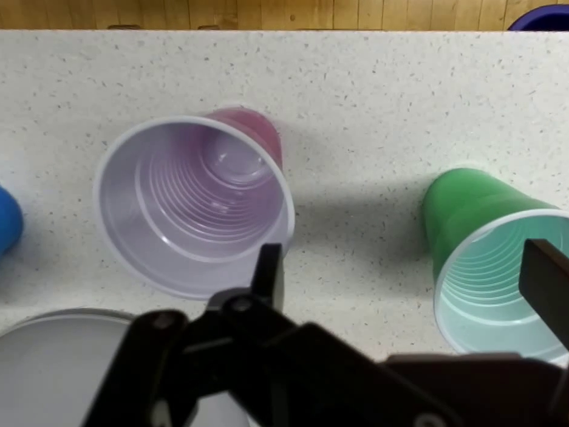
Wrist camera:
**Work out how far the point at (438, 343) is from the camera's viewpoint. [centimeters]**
36.8 cm, roughly.

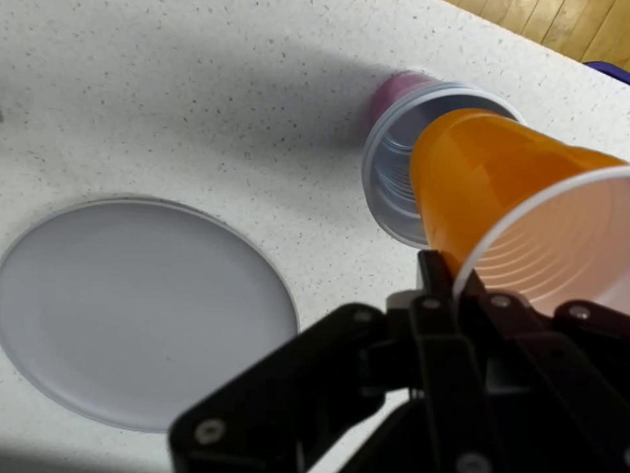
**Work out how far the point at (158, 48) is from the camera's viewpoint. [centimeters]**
34.8 cm, roughly.

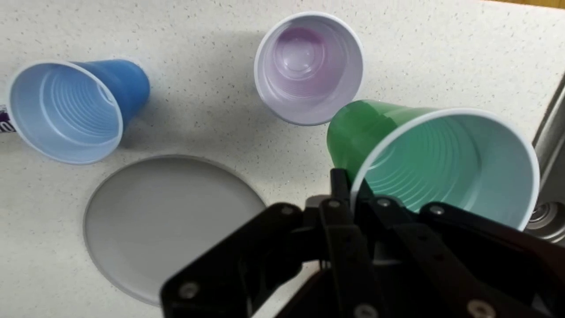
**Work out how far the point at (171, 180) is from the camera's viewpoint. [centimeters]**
42.8 cm, roughly.

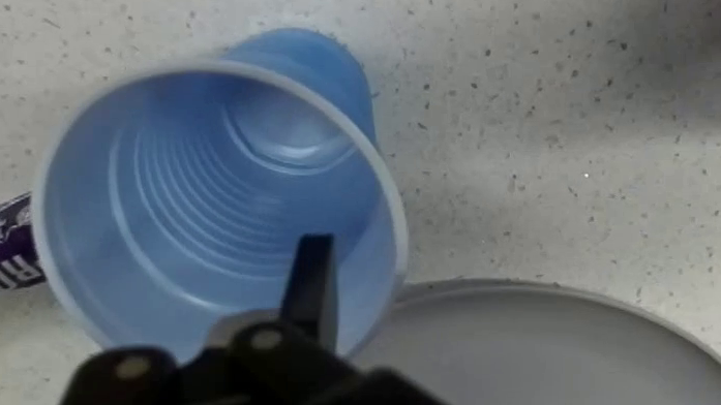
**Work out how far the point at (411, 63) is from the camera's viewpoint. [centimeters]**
28.7 cm, roughly.

